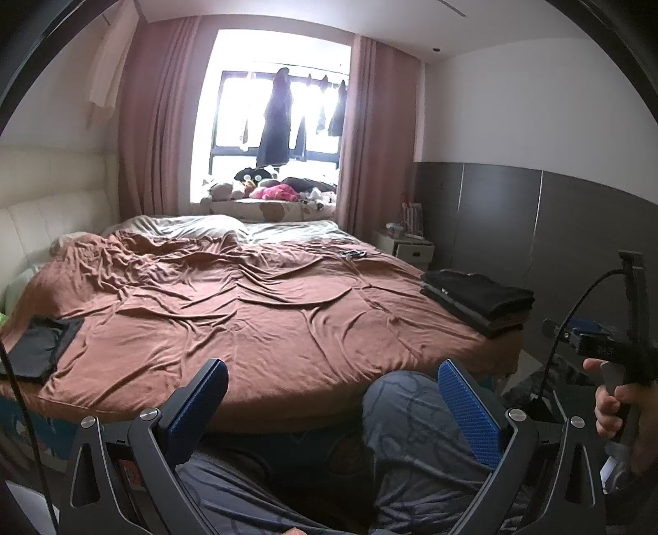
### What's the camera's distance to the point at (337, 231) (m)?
I'd say 1.717m.

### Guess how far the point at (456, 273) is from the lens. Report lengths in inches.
Around 33.8in.

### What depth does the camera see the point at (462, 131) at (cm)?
Roughly 152.5cm.

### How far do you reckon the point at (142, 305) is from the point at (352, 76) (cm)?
I get 221.8cm.

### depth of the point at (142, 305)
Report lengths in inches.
22.7in from the camera.

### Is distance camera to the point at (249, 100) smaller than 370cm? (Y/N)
Y

